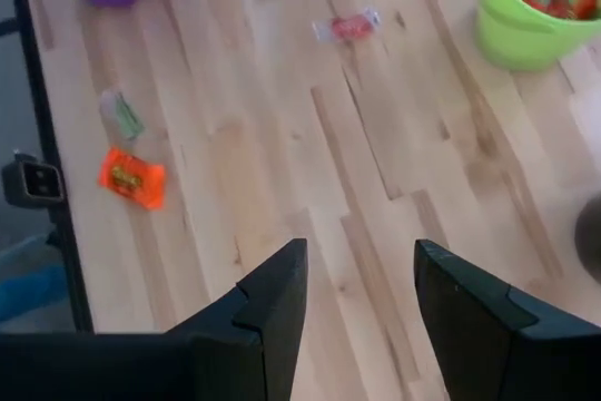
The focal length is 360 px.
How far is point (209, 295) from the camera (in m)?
0.40
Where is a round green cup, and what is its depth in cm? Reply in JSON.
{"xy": [526, 38], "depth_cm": 32.7}
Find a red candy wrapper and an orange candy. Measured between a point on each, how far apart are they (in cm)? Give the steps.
Red candy wrapper: pixel (351, 28), depth: about 42.8 cm
Orange candy: pixel (132, 177), depth: about 40.7 cm
Difference in the image plane: about 30.4 cm
Depth difference = 42.8 - 40.7 = 2.1 cm
Straight-line distance = sqrt(difference in the image plane^2 + depth difference^2) = sqrt(30.4^2 + 2.1^2) = 30.5 cm
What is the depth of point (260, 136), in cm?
42.0
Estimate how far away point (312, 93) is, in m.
0.42
